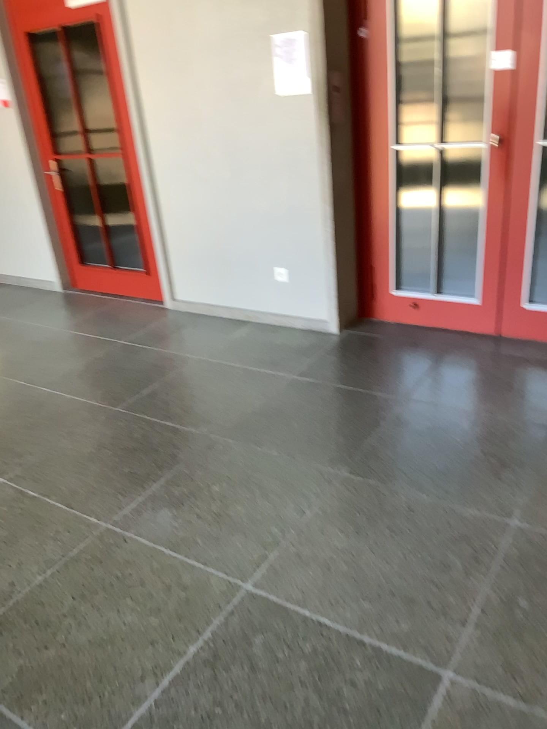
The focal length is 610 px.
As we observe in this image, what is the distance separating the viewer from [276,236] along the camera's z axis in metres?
3.87

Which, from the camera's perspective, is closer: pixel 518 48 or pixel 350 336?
pixel 518 48

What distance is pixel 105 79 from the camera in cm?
425

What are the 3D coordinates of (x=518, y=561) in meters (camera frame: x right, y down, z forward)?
(0.80, 0.67, 1.98)

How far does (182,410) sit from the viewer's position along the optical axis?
314cm

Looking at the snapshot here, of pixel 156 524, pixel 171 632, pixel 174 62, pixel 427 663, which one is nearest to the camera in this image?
pixel 427 663

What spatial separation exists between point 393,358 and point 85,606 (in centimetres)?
212

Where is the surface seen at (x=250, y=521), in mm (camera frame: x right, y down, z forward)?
(-82, 625, 2301)

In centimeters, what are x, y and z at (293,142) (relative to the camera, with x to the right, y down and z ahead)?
(12, -125, 354)

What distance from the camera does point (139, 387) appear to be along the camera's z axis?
11.2 feet

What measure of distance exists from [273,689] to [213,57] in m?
3.35

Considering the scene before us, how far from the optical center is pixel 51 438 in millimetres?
2996

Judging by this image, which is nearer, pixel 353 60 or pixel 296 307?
pixel 353 60

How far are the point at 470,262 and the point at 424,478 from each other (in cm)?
157

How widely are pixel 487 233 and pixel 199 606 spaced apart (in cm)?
250

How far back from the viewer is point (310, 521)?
2.27 m

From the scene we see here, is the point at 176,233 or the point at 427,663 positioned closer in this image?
the point at 427,663

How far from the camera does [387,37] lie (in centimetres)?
328

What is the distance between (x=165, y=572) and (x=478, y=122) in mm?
2676

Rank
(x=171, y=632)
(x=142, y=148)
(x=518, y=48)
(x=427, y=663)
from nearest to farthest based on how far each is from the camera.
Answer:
(x=427, y=663) < (x=171, y=632) < (x=518, y=48) < (x=142, y=148)

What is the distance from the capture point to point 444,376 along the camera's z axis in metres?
3.21

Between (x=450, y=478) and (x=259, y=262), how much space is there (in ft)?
6.93

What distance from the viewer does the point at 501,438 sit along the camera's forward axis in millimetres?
2625
